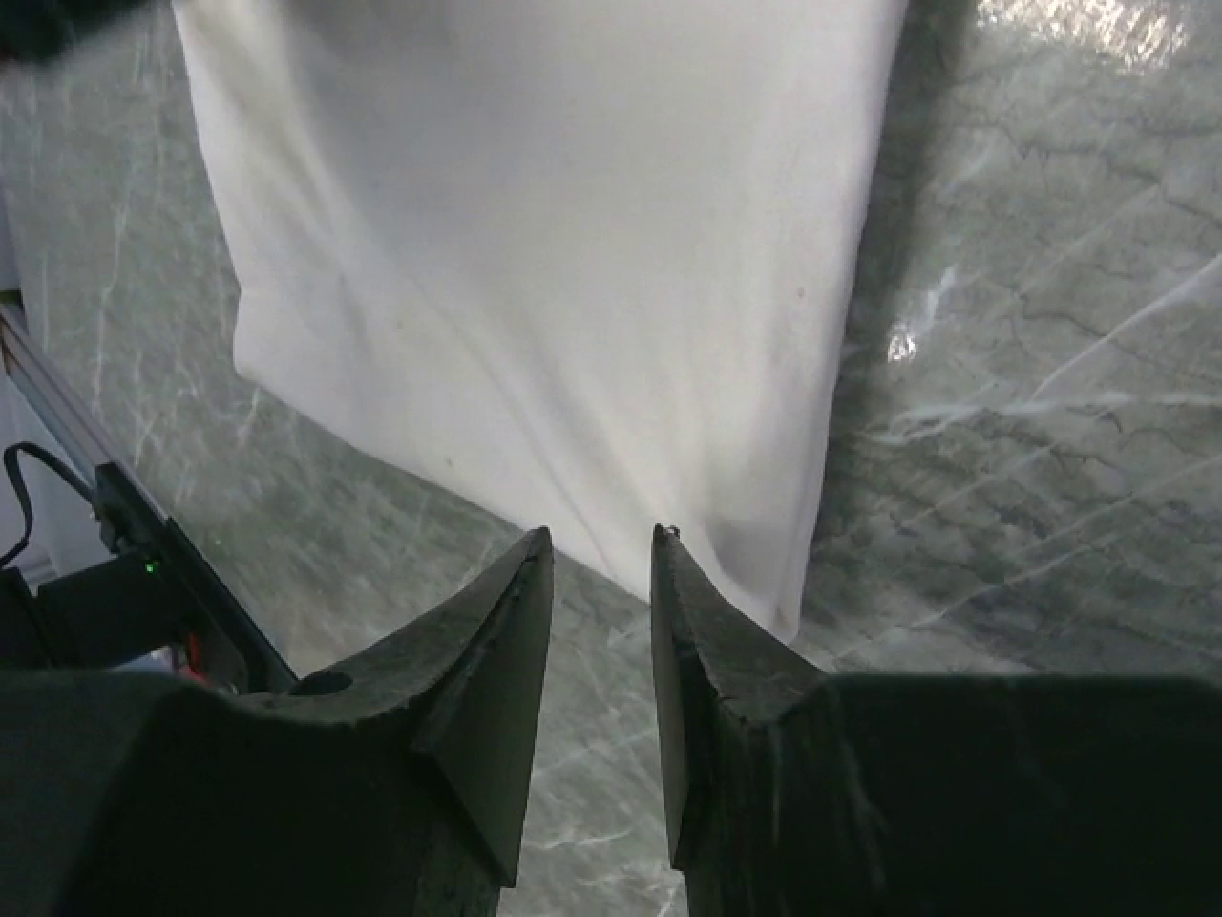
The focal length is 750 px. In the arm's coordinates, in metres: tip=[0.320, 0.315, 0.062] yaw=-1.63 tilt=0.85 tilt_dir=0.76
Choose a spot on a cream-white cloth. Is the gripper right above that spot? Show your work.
Cream-white cloth: pixel (541, 237)
Going straight down, the gripper lands at: (716, 488)
Error right in the picture ≈ -0.054 m
Error up in the picture ≈ 0.056 m
Picture right, in the arm's axes = (cos(yaw), sin(yaw)) = (cos(-1.63), sin(-1.63)) = (-0.059, -0.998)
Picture up, in the arm's axes = (-sin(yaw), cos(yaw)) = (0.998, -0.059)
Move = error right * picture right + error up * picture up = -0.054 * (-0.059, -0.998) + 0.056 * (0.998, -0.059) = (0.059, 0.051) m
Goal = tip + move = (0.320, 0.315) + (0.059, 0.051) = (0.379, 0.366) m
Distance to move = sqrt(0.059^2 + 0.051^2) = 0.078 m
Lined up (within 0.02 m)? 0.078 >= 0.02, so no
